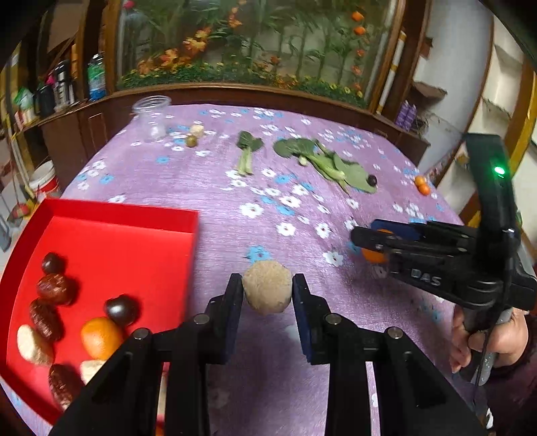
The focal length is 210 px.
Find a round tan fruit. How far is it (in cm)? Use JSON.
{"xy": [266, 291], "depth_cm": 10.8}
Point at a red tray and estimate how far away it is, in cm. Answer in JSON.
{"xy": [117, 215], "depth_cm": 18.3}
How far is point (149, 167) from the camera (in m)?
0.29
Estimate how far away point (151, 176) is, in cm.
27.2
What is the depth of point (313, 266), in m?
0.21
